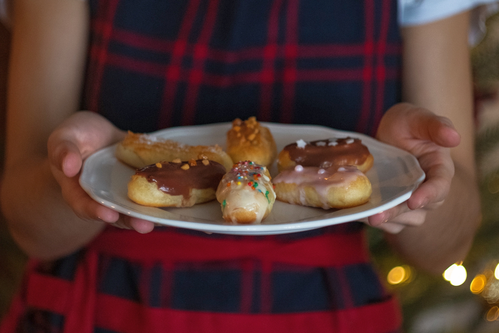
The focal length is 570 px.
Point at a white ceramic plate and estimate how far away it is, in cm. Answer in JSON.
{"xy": [284, 215], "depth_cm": 42.7}
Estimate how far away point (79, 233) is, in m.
0.555
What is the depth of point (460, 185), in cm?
55.8
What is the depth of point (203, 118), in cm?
60.6
